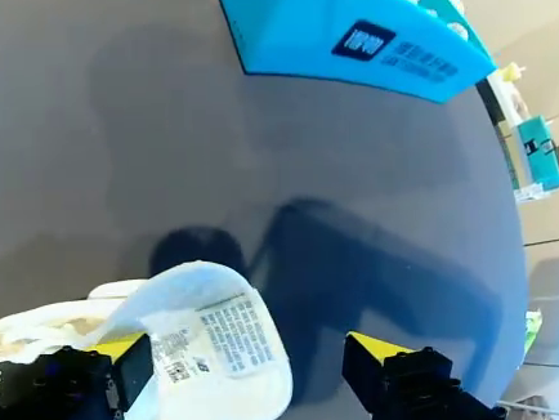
In camera coordinates, the spot at [155, 26] has a depth of 22.3 centimeters.
As the crow flies, the spot at [286, 197] to the spot at [107, 170] is 15.0 centimeters.
Between the spot at [119, 410] and the spot at [286, 197], the object deeper in the scene is the spot at [286, 197].
A straight line from the spot at [419, 162] to the spot at [228, 36] would be 27.7 centimeters long.
The distance between the lens and the spot at [435, 232] is 30.9 centimeters.
Between the spot at [419, 162] and the spot at [107, 170], the object deeper in the scene is the spot at [419, 162].
